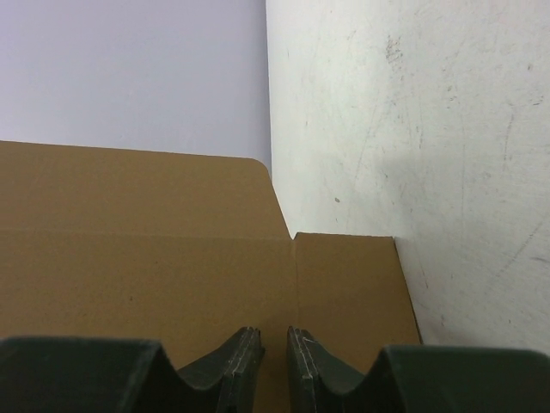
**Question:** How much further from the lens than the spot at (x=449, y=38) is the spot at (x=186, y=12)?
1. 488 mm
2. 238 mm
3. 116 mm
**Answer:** 1. 488 mm

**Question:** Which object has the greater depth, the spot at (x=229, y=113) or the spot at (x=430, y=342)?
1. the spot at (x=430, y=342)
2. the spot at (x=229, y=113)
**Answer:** 2. the spot at (x=229, y=113)

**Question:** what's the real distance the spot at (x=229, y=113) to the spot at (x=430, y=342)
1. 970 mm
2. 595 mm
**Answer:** 2. 595 mm

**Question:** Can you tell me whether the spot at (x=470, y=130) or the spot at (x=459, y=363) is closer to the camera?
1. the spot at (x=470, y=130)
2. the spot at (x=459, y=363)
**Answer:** 2. the spot at (x=459, y=363)

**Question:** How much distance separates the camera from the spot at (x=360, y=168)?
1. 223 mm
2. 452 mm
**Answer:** 1. 223 mm

